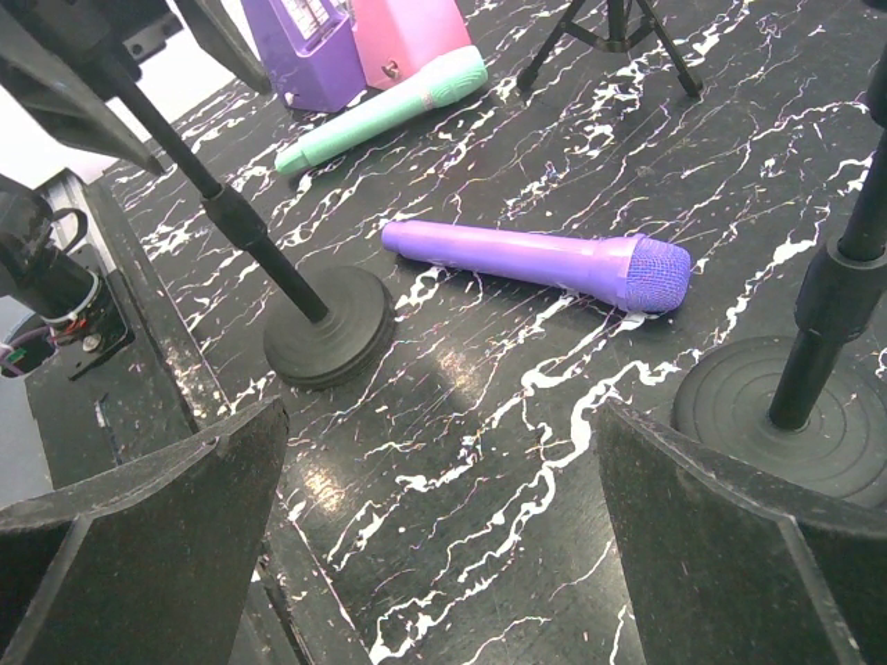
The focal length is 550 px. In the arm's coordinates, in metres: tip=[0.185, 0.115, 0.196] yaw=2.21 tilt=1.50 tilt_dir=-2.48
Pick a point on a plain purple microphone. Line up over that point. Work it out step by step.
Plain purple microphone: pixel (639, 273)
Going straight down, the gripper lands at: (545, 567)
Error right in the image ≈ 0.079 m
Error up in the image ≈ 0.150 m
Image right, in the arm's axes = (cos(yaw), sin(yaw)) = (cos(2.21), sin(2.21)) = (-0.597, 0.803)
Image up, in the arm's axes = (-sin(yaw), cos(yaw)) = (-0.803, -0.597)
Move = error right * image right + error up * image up = 0.079 * (-0.597, 0.803) + 0.150 * (-0.803, -0.597) = (-0.168, -0.026) m
Target = tip + move = (0.185, 0.115) + (-0.168, -0.026) = (0.017, 0.089) m
Distance to move = sqrt((-0.168)^2 + (-0.026)^2) = 0.170 m
Lined up to begin with (within 0.02 m)? 0.170 >= 0.02, so no
